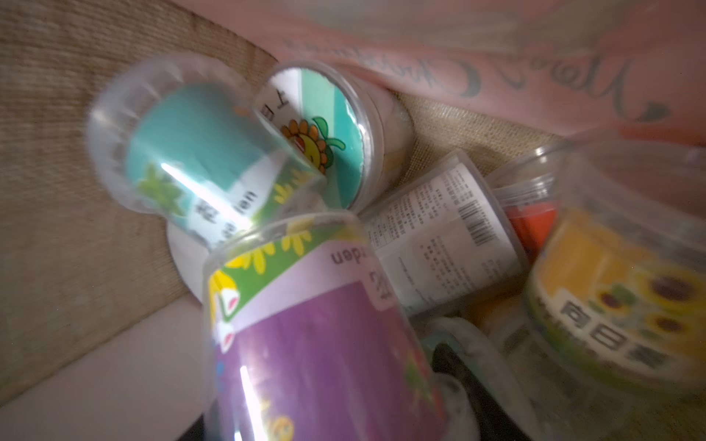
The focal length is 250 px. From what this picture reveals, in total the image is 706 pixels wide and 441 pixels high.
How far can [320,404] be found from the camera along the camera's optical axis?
5.7 cm

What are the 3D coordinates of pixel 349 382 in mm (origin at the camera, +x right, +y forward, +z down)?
(0, 59, 37)

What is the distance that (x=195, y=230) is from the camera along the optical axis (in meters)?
0.09

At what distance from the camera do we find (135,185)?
0.09 m

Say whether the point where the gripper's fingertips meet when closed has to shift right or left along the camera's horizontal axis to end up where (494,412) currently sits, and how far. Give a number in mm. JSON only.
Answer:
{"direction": "right", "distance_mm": 36}

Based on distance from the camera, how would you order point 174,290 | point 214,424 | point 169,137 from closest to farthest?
1. point 214,424
2. point 169,137
3. point 174,290

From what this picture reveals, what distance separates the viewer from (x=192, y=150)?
3.18 inches

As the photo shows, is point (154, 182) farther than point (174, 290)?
No

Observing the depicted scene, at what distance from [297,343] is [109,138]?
8.5 centimetres

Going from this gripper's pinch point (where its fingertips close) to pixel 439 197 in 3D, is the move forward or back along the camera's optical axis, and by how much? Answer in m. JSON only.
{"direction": "forward", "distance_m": 0.038}

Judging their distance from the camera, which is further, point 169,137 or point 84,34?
point 84,34

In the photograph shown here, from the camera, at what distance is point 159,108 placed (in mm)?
79

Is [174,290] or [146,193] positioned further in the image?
[174,290]

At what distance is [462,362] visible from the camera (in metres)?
0.08

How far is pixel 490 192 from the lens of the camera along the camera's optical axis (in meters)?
0.12

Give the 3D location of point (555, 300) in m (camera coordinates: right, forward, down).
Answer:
(0.074, 0.089, 0.027)

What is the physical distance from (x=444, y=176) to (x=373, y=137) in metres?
0.05

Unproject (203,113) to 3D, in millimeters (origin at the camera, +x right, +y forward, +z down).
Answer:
(-50, 83, -33)

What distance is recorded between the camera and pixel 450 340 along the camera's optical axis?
103 mm

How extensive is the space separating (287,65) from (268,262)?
0.324 feet

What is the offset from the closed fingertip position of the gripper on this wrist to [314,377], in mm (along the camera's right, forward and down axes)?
(-9, -36, -15)

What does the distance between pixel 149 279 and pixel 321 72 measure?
0.16 metres

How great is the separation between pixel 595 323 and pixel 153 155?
5.95 inches

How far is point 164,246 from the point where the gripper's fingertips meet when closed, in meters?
0.15

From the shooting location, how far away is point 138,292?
0.16 meters

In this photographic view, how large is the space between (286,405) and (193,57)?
10.7cm

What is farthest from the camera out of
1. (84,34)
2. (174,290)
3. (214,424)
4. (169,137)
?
(174,290)
